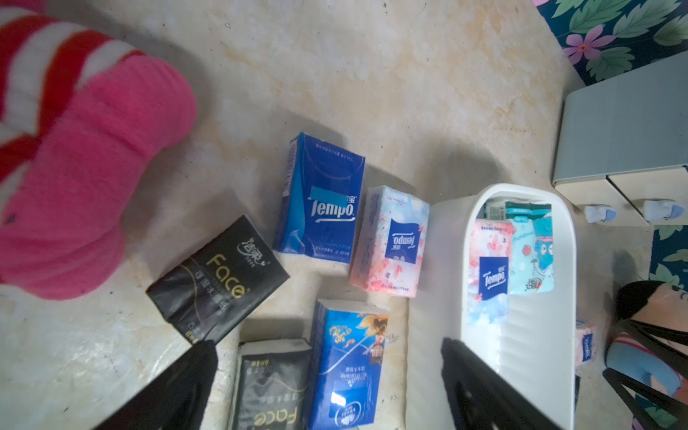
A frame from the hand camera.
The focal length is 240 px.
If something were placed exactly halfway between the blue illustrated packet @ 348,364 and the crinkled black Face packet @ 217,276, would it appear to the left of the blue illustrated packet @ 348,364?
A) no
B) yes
B
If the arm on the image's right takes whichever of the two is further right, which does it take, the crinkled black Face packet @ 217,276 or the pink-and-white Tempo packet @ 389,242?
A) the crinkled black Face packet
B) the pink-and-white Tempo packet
B
